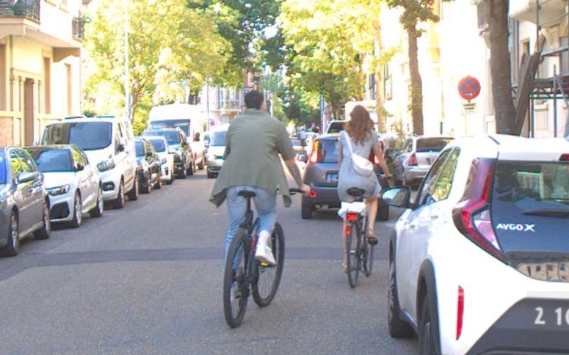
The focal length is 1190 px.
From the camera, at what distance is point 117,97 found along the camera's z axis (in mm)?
68234

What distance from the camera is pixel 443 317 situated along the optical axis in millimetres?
6418

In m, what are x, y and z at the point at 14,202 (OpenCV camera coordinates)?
(-3.58, 0.32, 15.69)

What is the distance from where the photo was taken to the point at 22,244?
53.8 feet

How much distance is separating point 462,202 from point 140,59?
57468 millimetres

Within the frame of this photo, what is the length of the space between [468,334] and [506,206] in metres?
0.72

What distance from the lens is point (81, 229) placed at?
20.4m

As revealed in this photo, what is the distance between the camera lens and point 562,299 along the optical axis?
6.18 metres

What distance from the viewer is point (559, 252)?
20.4 ft

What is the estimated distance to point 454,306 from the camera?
633 cm

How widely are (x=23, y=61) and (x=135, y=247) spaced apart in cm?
2075

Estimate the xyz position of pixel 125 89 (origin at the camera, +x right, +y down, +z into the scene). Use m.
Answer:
(-8.77, -4.60, 65.16)

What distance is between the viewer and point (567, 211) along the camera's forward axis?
20.7 feet

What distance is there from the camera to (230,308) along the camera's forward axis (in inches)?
359

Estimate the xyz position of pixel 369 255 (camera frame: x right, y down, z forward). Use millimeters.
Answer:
(886, 778, 12413)

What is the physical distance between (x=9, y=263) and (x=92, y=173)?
25.1ft

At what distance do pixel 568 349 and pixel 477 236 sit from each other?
0.74m
